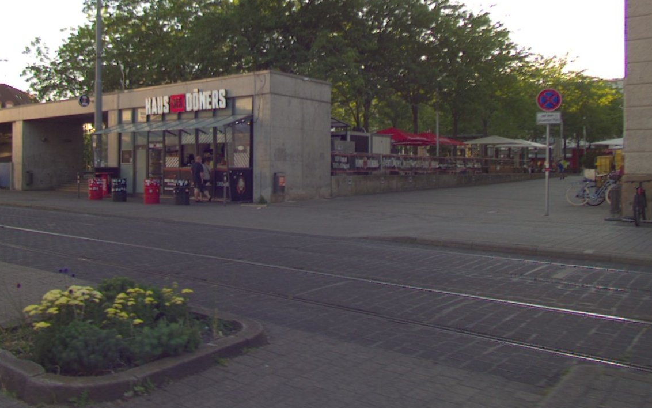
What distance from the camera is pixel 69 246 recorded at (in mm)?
9592

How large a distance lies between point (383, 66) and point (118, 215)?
23.5 metres

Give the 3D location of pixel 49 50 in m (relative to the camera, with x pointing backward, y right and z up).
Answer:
(-38.01, -19.66, 10.56)

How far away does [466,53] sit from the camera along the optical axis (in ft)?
140

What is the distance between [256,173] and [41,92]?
25.9 m

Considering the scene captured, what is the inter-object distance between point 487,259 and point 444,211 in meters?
8.76

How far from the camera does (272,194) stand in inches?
810

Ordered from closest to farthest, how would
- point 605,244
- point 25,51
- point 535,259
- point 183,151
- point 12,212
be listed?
point 535,259, point 605,244, point 12,212, point 183,151, point 25,51

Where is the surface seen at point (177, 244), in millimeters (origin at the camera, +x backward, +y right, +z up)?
(-10062, -2661, -711)

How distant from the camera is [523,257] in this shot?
31.3 feet

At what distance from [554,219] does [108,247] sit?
443 inches

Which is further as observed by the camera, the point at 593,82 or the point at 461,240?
the point at 593,82

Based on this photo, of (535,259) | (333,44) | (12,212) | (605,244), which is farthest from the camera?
(333,44)

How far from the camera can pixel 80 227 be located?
1246cm

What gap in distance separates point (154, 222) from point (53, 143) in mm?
21664

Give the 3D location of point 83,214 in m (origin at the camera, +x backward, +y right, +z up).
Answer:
(-16.32, -7.17, -0.35)

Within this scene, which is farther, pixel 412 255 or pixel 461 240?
pixel 461 240

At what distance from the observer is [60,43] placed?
39.9 meters

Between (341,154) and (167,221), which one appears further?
(341,154)

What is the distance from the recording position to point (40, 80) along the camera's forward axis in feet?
123

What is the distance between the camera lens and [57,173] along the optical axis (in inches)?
1279

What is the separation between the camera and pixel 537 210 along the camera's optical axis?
18.8 m

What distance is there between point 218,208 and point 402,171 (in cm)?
1345
